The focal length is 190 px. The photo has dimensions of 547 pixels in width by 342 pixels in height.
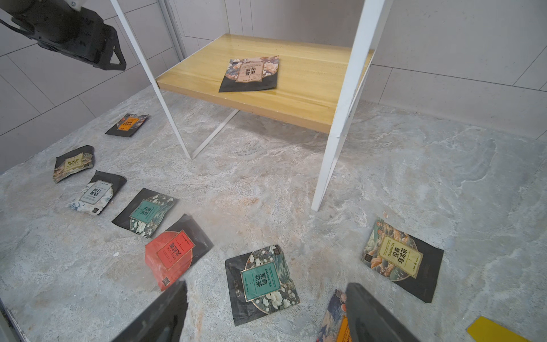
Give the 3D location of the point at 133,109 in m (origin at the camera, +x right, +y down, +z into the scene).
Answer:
(-0.410, -0.210, 0.598)

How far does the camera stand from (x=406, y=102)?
47.5 centimetres

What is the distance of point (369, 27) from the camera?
132 millimetres

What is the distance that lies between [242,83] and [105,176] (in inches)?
14.59

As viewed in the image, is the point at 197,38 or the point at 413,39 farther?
the point at 197,38

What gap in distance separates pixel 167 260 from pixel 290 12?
59.1 cm

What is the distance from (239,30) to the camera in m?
0.588

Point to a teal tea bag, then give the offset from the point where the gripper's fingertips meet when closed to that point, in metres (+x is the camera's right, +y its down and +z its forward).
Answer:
[260, 281], offset (-0.007, 0.082, 0.176)

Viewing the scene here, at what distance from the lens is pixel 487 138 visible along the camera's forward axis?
394mm

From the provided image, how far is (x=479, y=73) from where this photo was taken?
38.5 cm

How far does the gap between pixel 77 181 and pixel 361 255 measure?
23.17 inches

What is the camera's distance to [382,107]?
1.605 ft

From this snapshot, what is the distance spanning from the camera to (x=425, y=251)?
274 millimetres

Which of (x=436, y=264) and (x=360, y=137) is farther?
(x=360, y=137)

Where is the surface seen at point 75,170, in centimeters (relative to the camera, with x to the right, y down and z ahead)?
(-43.7, -2.5, 44.1)

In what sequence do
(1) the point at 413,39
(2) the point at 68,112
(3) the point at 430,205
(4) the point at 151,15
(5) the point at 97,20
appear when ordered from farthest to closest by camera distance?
(4) the point at 151,15 > (2) the point at 68,112 > (1) the point at 413,39 > (3) the point at 430,205 > (5) the point at 97,20

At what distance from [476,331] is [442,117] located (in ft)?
1.384

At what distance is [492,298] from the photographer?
0.784 feet
